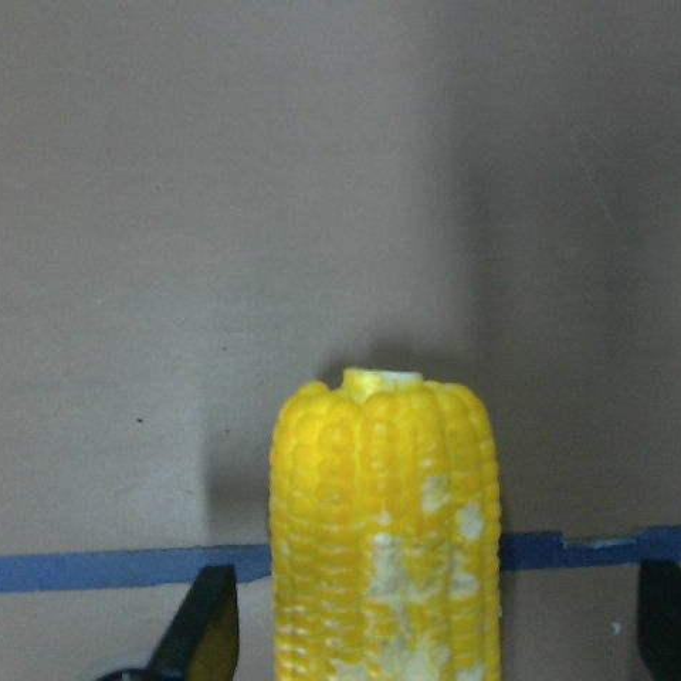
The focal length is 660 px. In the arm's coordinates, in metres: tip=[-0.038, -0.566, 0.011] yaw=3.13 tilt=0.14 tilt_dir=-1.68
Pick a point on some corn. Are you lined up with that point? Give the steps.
Corn: pixel (385, 493)
Going straight down, the gripper lands at: (432, 578)
Gap right in the image ≈ -0.010 m
Gap up in the image ≈ 0.027 m
Image right, in the arm's axes = (cos(yaw), sin(yaw)) = (cos(3.13), sin(3.13)) = (-1.000, 0.012)
Image up, in the arm's axes = (-sin(yaw), cos(yaw)) = (-0.012, -1.000)
Move = gap right * image right + gap up * image up = -0.010 * (-1.000, 0.012) + 0.027 * (-0.012, -1.000) = (0.010, -0.027) m
Target = tip + move = (-0.038, -0.566) + (0.010, -0.027) = (-0.028, -0.593) m
Distance to move = sqrt(0.010^2 + (-0.027)^2) = 0.029 m
Lined up (within 0.02 m)? 0.029 >= 0.02, so no
